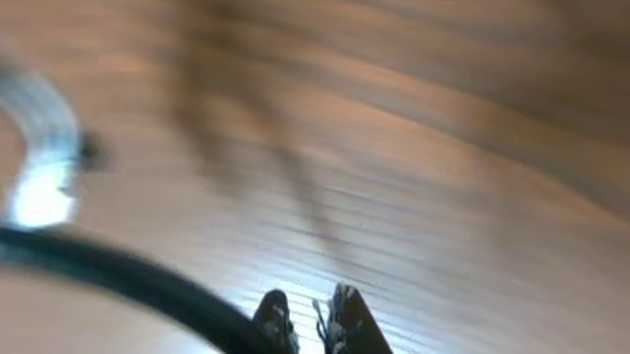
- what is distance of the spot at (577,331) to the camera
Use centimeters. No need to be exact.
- 17 cm
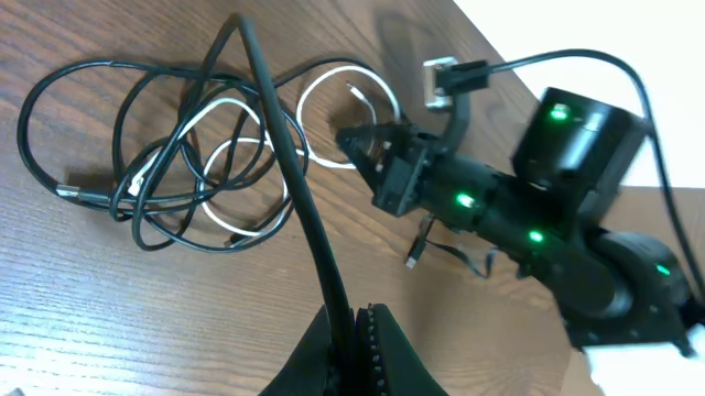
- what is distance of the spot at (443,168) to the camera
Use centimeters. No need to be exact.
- 29 cm
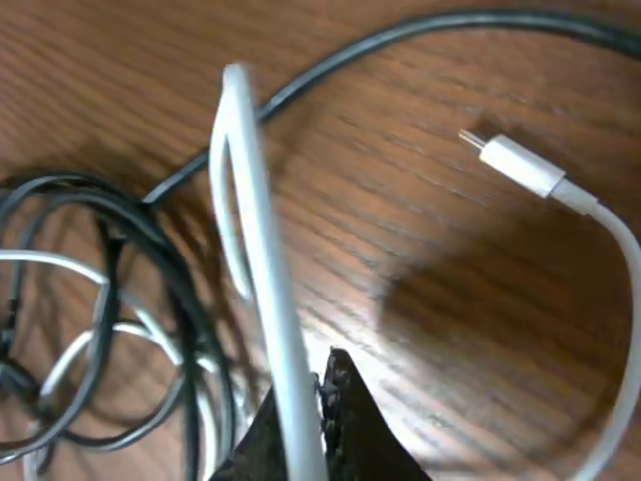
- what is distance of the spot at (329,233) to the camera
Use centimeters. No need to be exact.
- 12 cm
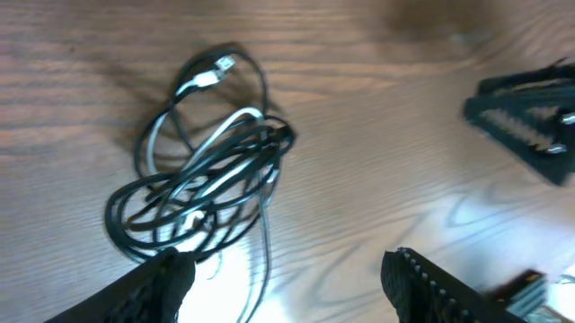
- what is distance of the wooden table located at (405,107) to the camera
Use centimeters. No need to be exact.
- 36 cm
